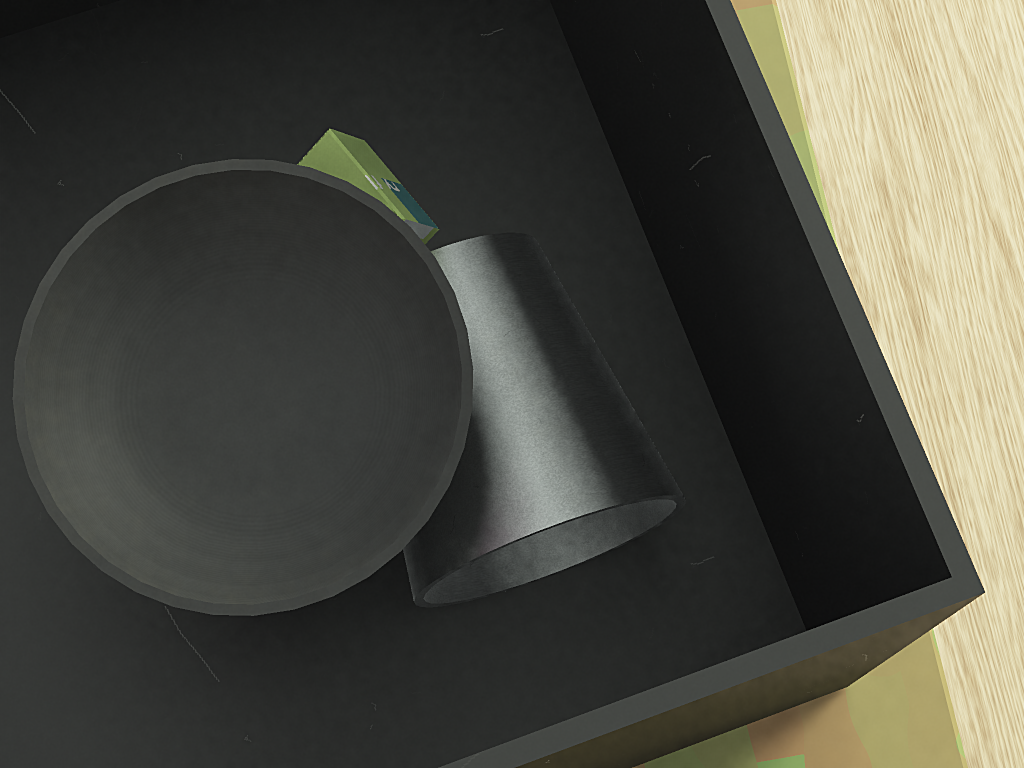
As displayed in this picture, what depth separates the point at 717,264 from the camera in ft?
2.013

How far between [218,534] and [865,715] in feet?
0.694

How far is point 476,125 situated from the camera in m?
0.702

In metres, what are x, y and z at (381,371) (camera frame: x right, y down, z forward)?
(-0.036, -0.003, 0.596)

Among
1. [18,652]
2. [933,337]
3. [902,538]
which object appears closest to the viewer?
[902,538]

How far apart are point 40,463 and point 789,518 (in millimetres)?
219

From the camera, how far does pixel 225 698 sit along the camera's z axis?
25.55 inches

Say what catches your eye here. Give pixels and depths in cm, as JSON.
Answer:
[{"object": "cup", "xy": [533, 438], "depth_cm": 59.1}]

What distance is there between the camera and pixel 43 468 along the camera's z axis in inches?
22.45

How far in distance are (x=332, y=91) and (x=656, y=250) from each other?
0.120 meters

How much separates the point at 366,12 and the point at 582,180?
0.304 feet

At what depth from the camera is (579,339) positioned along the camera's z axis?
0.617 metres

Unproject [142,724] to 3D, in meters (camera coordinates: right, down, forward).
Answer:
(-0.112, 0.103, 0.646)

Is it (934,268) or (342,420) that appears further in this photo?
(934,268)

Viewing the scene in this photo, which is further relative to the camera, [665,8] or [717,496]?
[717,496]

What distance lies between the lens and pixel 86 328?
1.933 feet

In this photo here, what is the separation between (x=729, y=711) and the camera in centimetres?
56.7

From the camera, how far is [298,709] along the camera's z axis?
0.649 m
